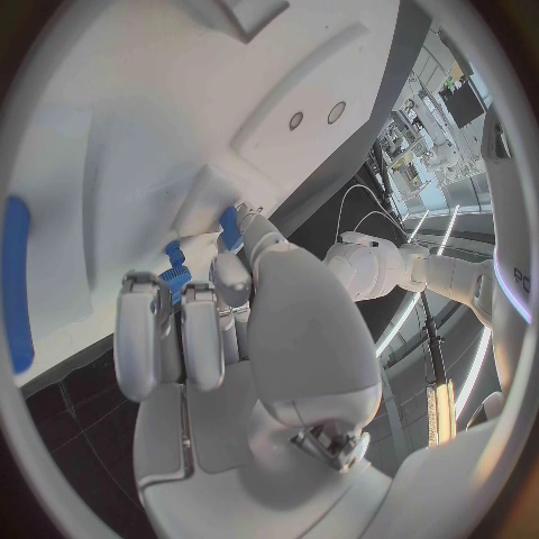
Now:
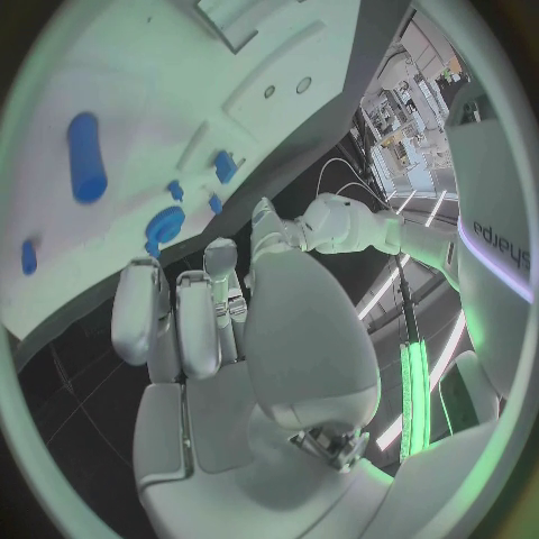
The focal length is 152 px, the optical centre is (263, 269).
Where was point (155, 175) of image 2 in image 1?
[144, 241]
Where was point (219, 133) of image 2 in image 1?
[227, 180]
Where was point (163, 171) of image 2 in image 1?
[154, 234]
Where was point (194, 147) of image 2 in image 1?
[193, 202]
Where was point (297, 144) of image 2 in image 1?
[318, 182]
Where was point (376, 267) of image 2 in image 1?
[398, 299]
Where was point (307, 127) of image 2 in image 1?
[330, 163]
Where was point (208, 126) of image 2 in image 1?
[210, 172]
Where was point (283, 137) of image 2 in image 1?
[305, 177]
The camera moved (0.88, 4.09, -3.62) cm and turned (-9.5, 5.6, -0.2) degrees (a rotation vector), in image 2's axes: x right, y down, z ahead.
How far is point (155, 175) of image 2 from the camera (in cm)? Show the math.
Same point in image 1: (144, 241)
Lens distortion: too large to triangulate
Depth ≈ 11.2 cm
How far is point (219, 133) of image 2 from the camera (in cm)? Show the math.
Same point in image 1: (227, 180)
Lens distortion: too large to triangulate
Depth ≈ 12.4 cm
